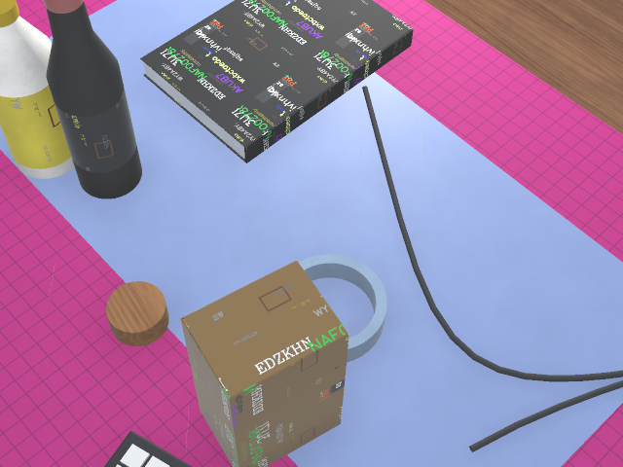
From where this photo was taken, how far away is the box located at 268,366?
approx. 601 mm
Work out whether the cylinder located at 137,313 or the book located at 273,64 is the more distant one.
the book
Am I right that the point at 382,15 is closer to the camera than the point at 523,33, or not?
yes
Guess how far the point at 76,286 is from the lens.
approx. 811 mm
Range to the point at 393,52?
approx. 965 mm
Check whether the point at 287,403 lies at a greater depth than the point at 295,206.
no
